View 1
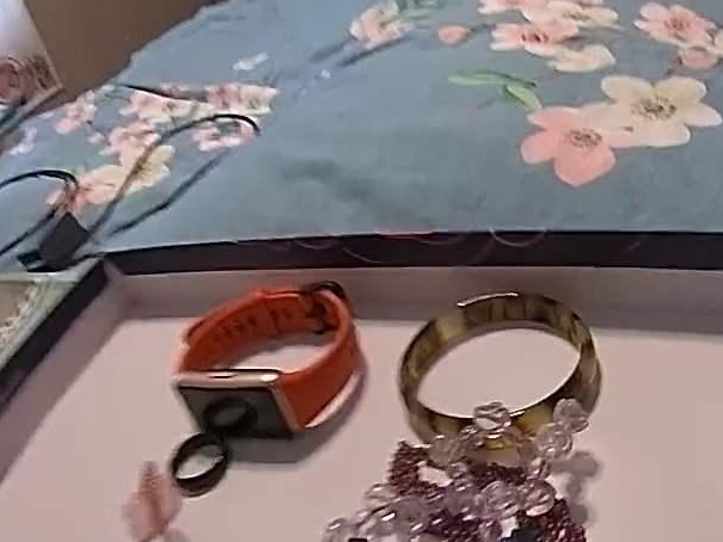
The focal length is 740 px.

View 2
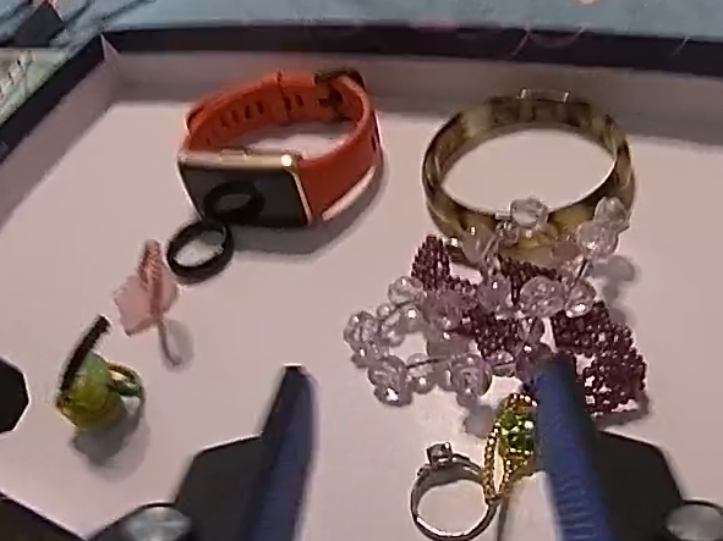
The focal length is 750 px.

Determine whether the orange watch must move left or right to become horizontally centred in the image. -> right
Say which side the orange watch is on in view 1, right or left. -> left
